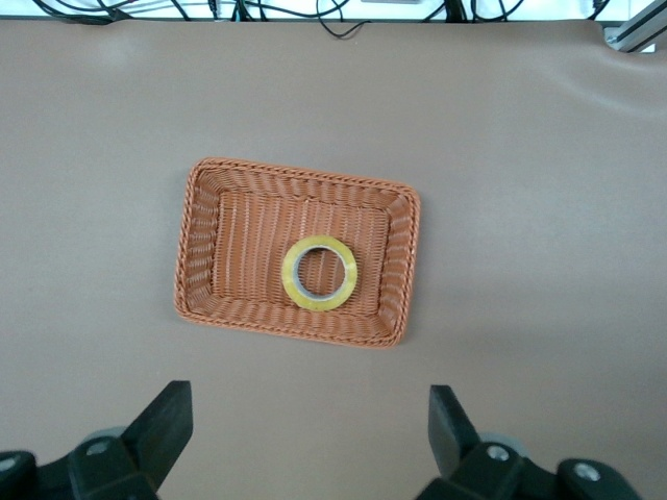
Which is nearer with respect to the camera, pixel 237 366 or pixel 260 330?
pixel 260 330

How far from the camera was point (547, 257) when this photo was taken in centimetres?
65.2

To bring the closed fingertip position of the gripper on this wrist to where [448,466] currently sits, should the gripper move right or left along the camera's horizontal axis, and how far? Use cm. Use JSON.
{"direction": "right", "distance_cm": 4.4}

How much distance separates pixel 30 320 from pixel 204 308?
0.979 ft

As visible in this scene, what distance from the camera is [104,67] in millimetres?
643

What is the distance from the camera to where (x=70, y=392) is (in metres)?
0.648

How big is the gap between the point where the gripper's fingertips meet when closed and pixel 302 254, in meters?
0.458

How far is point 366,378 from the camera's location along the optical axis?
2.141 ft

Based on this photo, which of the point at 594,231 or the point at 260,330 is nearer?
the point at 260,330

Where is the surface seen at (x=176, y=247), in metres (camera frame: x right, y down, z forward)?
(-0.257, -0.011, 0.648)

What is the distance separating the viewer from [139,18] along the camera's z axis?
643 millimetres

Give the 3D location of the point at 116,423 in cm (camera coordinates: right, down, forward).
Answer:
(-35.8, 27.4, 64.9)

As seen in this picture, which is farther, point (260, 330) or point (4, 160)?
point (4, 160)

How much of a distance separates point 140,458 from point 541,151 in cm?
70.0

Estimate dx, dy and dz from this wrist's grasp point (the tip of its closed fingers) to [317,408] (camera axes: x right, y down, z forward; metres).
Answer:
(-0.021, 0.188, 0.488)

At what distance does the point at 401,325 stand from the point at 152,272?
15.85 inches

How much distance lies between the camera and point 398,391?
0.653m

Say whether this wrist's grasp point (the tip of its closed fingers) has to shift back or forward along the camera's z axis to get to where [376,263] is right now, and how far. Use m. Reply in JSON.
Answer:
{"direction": "forward", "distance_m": 0.483}

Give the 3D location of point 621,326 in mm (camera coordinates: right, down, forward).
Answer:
(466, 118, 655)

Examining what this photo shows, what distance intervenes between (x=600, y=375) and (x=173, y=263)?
28.29 inches

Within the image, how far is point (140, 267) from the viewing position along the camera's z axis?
0.647 metres

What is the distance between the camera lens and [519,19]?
64.6 centimetres

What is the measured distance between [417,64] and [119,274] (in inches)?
23.14

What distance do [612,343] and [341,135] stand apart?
1.824ft

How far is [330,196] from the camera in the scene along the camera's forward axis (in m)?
0.629
